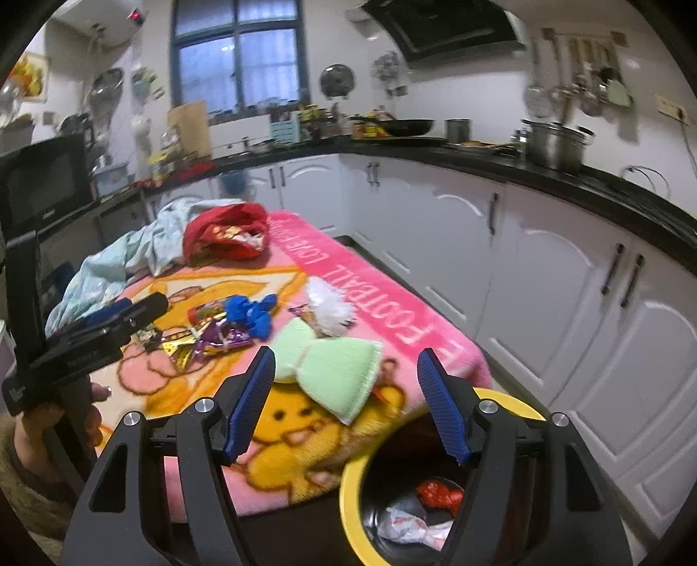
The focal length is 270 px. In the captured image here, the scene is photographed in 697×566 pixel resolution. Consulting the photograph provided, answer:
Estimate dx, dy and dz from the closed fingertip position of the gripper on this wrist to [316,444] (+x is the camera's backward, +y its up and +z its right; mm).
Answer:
(-94, -115, -29)

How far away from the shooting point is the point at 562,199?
45.3 cm

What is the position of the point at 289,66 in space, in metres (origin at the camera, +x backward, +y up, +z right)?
(-1.683, 1.884, -0.489)

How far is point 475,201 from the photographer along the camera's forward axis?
29.06 inches

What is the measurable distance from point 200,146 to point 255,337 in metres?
1.936

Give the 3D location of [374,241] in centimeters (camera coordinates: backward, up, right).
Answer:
(-151.7, 25.4, 16.3)

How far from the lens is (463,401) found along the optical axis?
80 mm

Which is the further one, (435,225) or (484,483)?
(435,225)

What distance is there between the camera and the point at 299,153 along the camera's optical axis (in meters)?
1.487

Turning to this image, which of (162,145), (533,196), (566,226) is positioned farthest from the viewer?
(162,145)

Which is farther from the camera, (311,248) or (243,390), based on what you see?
(311,248)

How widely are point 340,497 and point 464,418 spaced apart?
22.0cm

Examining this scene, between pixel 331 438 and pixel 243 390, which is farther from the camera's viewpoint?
pixel 331 438

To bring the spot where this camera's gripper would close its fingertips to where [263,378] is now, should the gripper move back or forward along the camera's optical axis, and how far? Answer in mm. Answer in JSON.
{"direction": "back", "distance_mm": 28}

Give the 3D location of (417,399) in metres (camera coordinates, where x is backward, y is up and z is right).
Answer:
(-0.271, -0.126, 0.080)

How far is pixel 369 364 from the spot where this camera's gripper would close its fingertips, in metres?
0.133

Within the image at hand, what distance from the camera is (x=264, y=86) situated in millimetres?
1697

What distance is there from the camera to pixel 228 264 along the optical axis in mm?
567

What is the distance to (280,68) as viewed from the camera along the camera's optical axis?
166.9 centimetres

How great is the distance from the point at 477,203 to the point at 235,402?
33.15 inches

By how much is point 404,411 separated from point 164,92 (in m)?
2.402

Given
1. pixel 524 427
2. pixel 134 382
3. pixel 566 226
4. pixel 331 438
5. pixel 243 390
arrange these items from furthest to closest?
pixel 566 226, pixel 134 382, pixel 331 438, pixel 243 390, pixel 524 427

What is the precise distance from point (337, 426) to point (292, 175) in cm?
156.0

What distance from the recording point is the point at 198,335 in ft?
1.068

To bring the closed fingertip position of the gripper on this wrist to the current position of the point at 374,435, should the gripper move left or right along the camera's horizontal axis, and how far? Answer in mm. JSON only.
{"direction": "right", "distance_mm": 28}

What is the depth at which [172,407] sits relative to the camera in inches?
9.90

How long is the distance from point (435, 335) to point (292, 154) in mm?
1498
